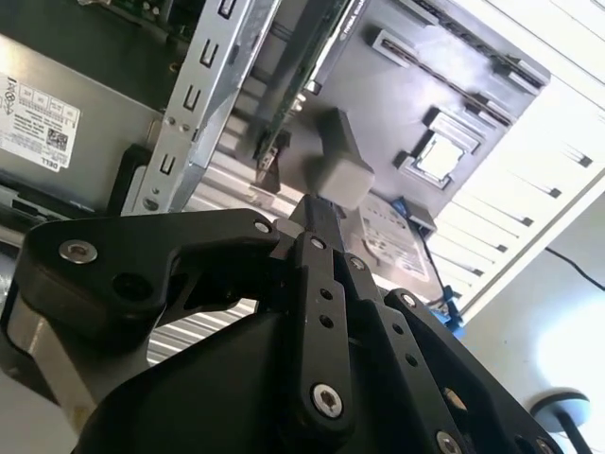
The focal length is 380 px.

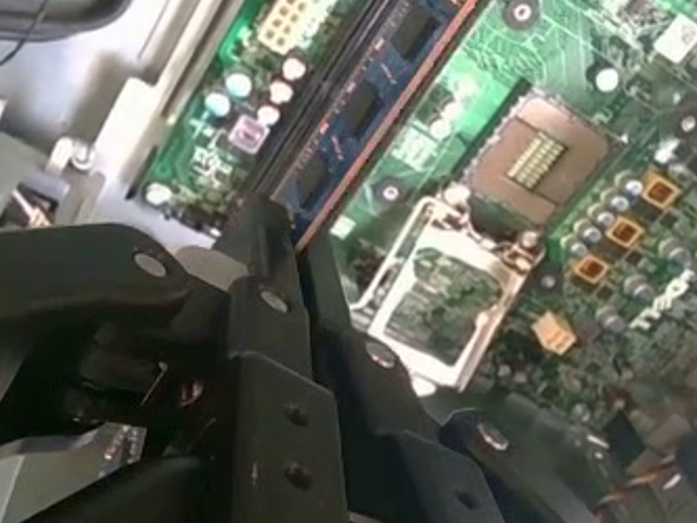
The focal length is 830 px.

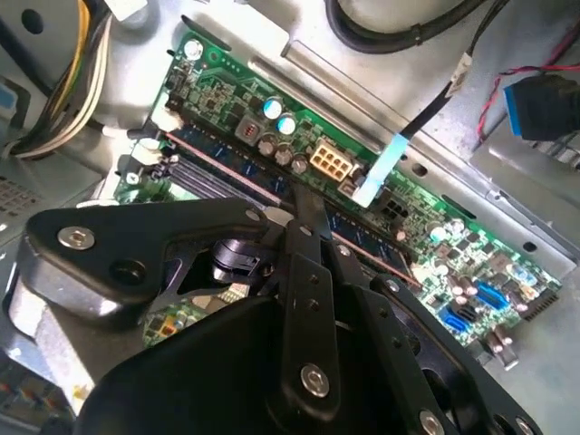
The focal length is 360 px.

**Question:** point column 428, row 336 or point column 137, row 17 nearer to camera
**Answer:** point column 428, row 336

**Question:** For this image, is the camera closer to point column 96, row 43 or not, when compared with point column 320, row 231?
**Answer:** no

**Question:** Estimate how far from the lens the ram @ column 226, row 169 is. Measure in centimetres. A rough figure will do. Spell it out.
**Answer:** fifteen centimetres

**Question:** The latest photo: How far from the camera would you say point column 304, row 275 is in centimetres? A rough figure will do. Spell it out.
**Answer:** nine centimetres

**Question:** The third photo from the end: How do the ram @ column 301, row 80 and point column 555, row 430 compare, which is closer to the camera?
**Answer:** the ram @ column 301, row 80

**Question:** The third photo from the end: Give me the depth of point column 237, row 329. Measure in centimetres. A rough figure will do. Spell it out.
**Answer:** eight centimetres

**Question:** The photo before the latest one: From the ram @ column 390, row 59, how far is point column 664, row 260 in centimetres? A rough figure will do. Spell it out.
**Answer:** fourteen centimetres

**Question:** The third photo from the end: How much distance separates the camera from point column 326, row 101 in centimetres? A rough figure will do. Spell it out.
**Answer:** thirty-three centimetres

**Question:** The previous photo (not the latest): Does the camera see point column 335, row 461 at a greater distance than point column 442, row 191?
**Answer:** no

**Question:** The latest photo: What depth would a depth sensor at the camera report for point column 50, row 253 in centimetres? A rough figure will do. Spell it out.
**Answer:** six centimetres

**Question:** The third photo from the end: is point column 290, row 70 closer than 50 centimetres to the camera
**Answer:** yes

